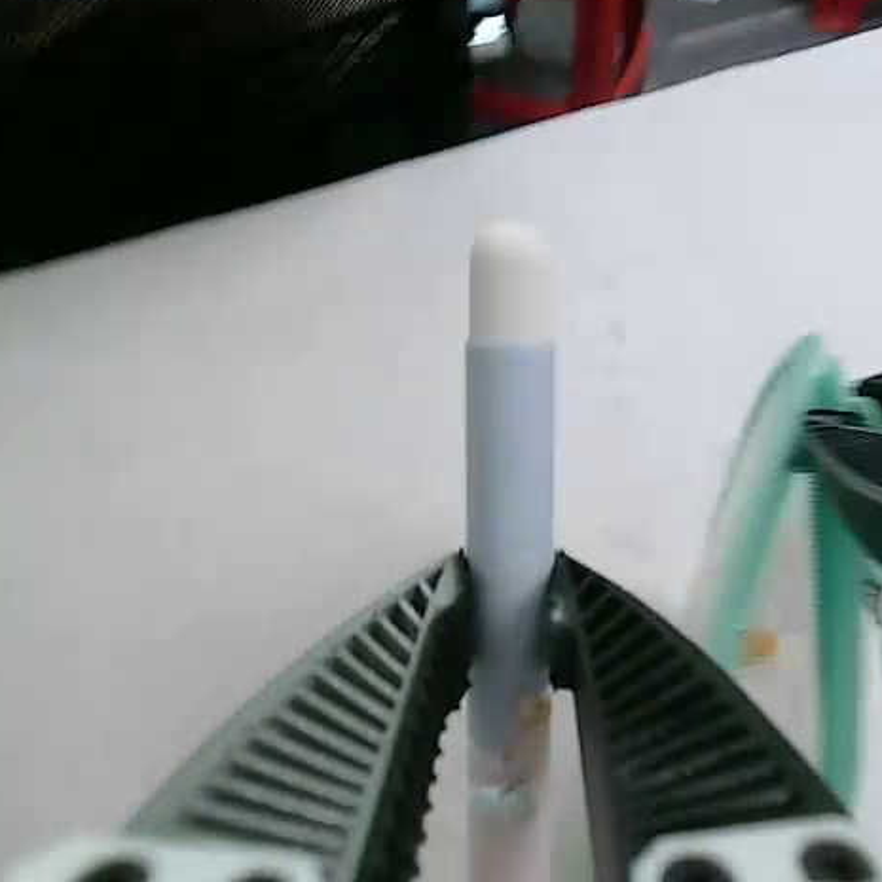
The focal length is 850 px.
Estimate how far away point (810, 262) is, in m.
0.504
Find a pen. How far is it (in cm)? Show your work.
Location: (507, 429)
Edge pixels: (465, 551), (554, 551)
Size in pixels = 554 - 465 = 89 px
Real size ~ 1.4 cm
Distance from the camera = focal length * real size / size in pixels = 850 * 1.4 / 89 = 13.4 cm
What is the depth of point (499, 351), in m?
0.125
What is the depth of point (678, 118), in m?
0.561
